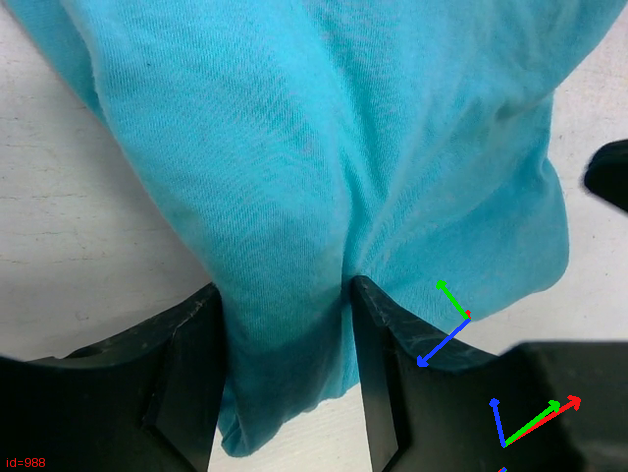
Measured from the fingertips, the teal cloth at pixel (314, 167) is 55 mm away.
